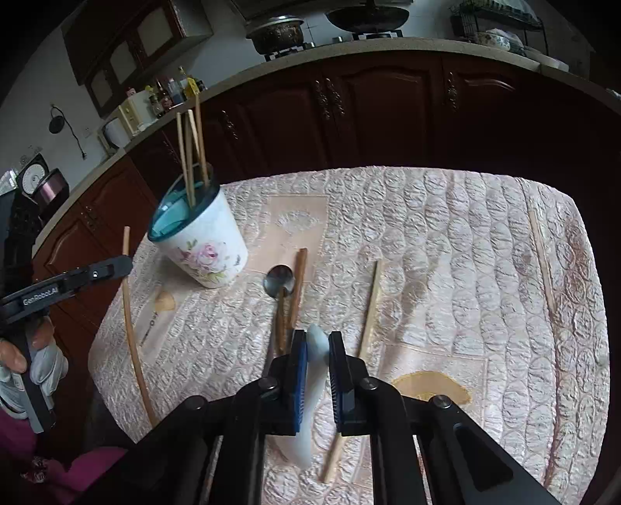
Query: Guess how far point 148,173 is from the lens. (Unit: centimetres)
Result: approx. 107.6 centimetres
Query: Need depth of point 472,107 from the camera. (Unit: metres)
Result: approx. 0.522 metres
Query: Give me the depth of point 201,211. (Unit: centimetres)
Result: approx. 24.2 centimetres
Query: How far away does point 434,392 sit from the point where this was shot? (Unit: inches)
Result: approx. 6.6 inches
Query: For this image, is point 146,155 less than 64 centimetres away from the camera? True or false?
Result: false
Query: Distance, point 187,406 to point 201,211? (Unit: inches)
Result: approx. 9.1 inches
